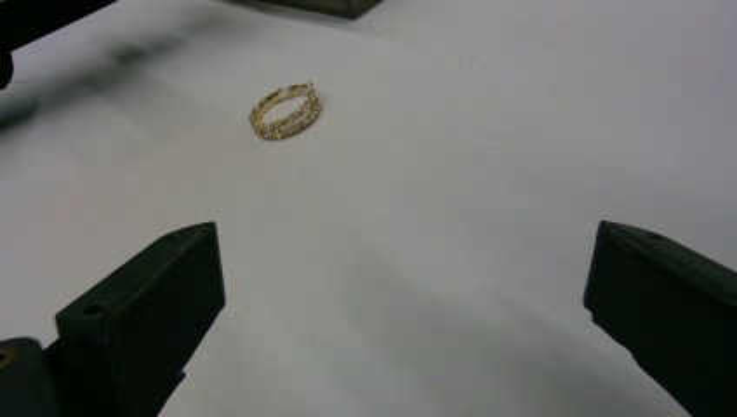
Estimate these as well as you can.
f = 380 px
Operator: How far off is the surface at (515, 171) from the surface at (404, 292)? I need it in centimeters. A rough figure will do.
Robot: 7 cm.
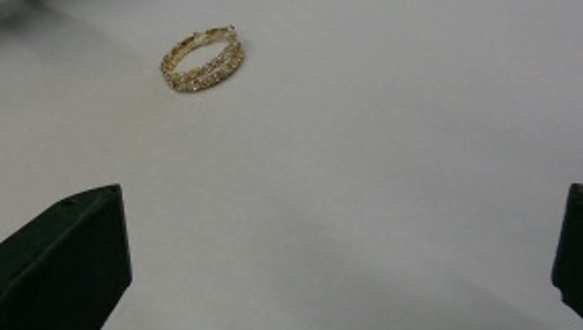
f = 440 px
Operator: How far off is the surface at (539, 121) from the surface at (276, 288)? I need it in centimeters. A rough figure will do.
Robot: 11 cm.
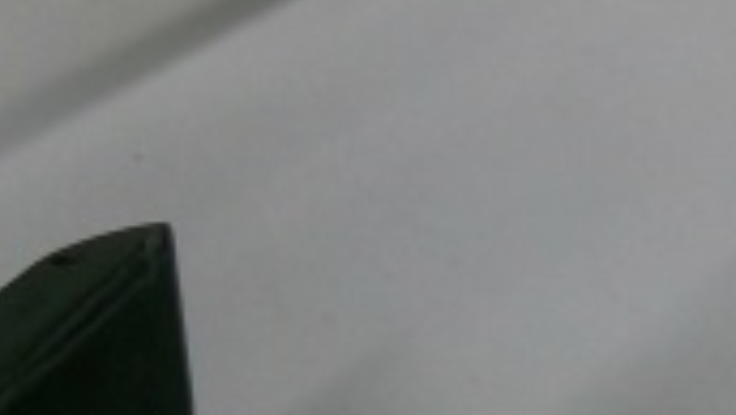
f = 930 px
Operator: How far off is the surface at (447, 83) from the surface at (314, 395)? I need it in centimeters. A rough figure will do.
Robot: 6 cm.
